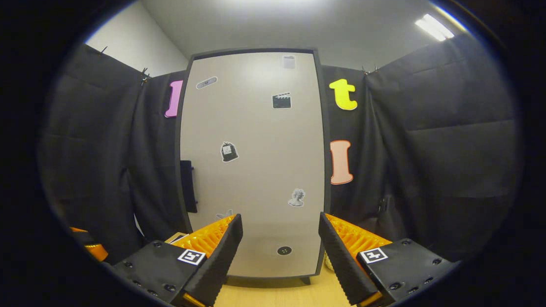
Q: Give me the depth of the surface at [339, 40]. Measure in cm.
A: Approximately 125.3 centimetres.
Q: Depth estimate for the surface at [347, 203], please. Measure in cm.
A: Approximately 98.7 centimetres.
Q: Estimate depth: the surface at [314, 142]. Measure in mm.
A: Approximately 375 millimetres.
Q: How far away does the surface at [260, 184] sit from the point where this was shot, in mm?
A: Approximately 372 millimetres.
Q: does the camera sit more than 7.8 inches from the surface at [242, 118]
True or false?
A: True.
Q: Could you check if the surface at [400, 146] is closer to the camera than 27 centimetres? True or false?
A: False.
